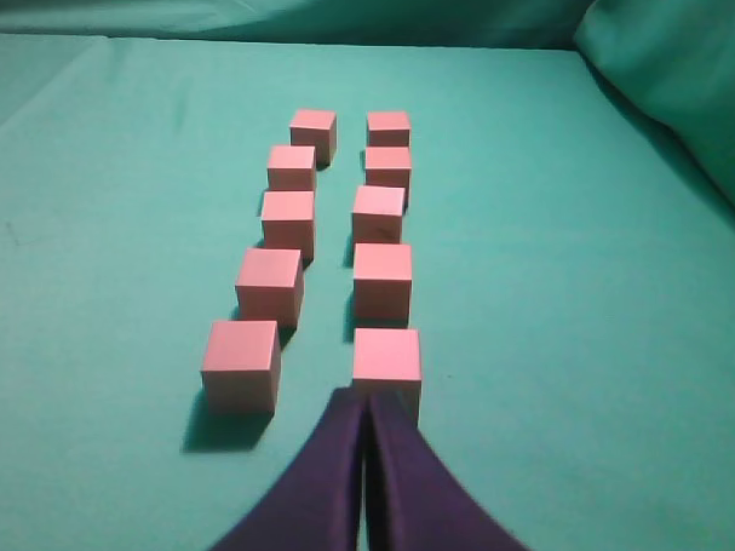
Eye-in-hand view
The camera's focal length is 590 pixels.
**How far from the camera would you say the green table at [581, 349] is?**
The camera is separated from the green table at [581, 349] by 0.309 meters.

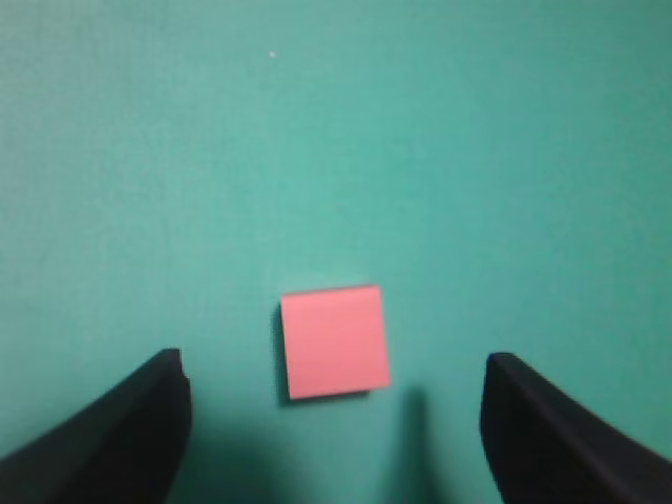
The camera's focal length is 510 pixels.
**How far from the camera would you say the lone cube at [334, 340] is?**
The camera is separated from the lone cube at [334, 340] by 0.148 meters.

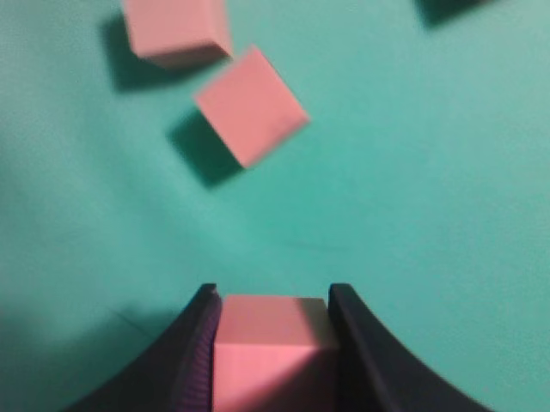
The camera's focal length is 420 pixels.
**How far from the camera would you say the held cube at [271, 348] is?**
The camera is separated from the held cube at [271, 348] by 0.097 meters.

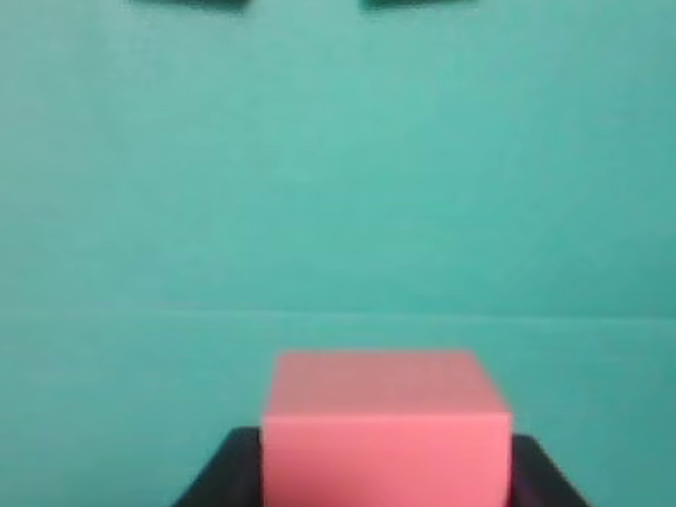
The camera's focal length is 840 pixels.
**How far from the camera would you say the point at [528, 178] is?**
The camera is separated from the point at [528, 178] by 0.231 meters.

